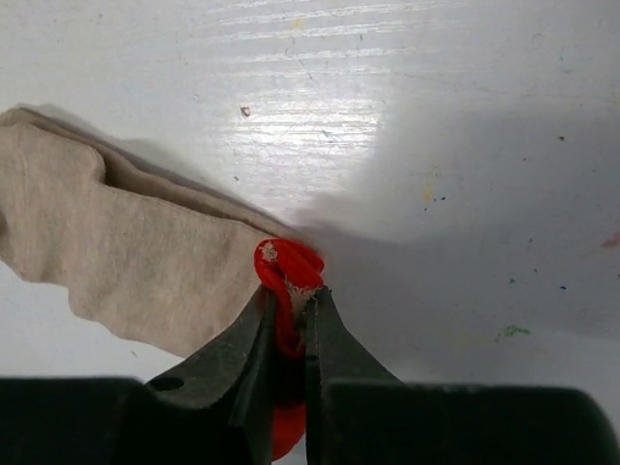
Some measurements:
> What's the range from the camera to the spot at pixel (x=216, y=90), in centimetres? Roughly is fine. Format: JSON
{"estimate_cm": 14}
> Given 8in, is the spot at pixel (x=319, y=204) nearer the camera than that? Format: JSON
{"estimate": true}
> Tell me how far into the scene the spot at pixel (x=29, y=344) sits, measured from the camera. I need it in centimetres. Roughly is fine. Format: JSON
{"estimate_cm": 26}
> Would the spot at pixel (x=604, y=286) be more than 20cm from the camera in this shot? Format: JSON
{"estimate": false}
